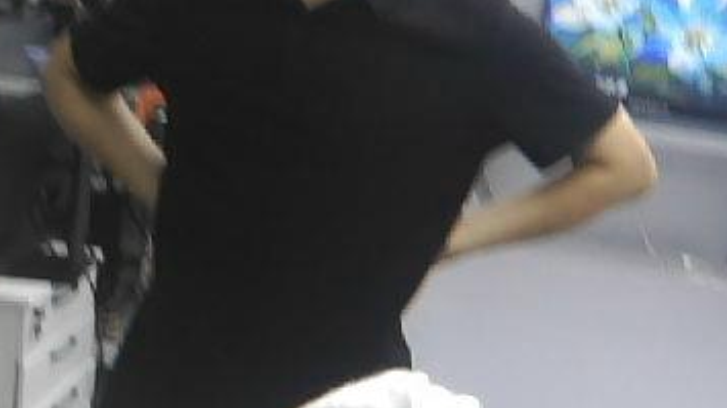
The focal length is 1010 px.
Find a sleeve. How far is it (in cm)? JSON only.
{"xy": [547, 107], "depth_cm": 95.5}
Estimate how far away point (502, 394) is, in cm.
298.3
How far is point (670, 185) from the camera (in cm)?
435.8
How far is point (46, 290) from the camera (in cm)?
199.0
